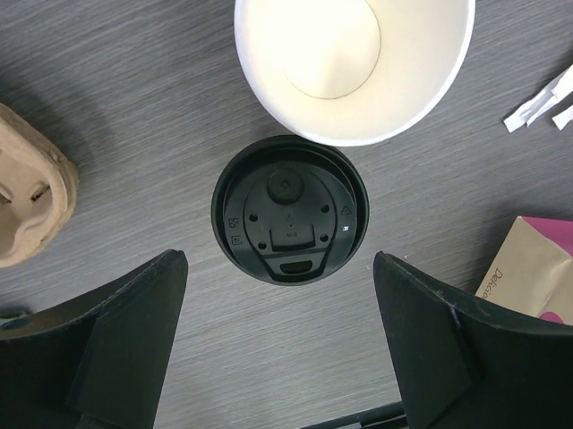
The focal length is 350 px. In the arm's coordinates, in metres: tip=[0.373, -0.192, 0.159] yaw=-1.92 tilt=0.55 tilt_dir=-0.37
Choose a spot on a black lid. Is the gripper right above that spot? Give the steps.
Black lid: at (289, 205)
Where the gripper would land: (279, 225)
Offset right in the picture ≈ 0.005 m
Offset up in the picture ≈ 0.012 m
Picture right, in the arm's axes = (cos(yaw), sin(yaw)) = (cos(-1.92), sin(-1.92)) = (-0.342, -0.940)
Picture up, in the arm's axes = (-sin(yaw), cos(yaw)) = (0.940, -0.342)
Move = offset right × picture right + offset up × picture up = 0.005 × (-0.342, -0.940) + 0.012 × (0.940, -0.342) = (0.010, -0.009) m
Target = tip + move = (0.373, -0.192) + (0.010, -0.009) = (0.383, -0.201) m
Length of the move = √(0.010² + (-0.009)²) = 0.013 m
Lined up (within 0.02 m)? 0.013 < 0.02, so yes
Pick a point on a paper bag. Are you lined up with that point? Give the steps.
Paper bag: at (528, 281)
Where the gripper would land: (279, 225)
Offset right in the picture ≈ 0.182 m
Offset up in the picture ≈ -0.061 m
Picture right, in the arm's axes = (cos(yaw), sin(yaw)) = (cos(-1.92), sin(-1.92)) = (-0.342, -0.940)
Picture up, in the arm's axes = (-sin(yaw), cos(yaw)) = (0.940, -0.342)
Move = offset right × picture right + offset up × picture up = 0.182 × (-0.342, -0.940) + (-0.061) × (0.940, -0.342) = (-0.120, -0.150) m
Target = tip + move = (0.373, -0.192) + (-0.120, -0.150) = (0.253, -0.342) m
Length of the move = √((-0.120)² + (-0.150)²) = 0.192 m
Lined up (within 0.02 m)? 0.192 ≥ 0.02, so no
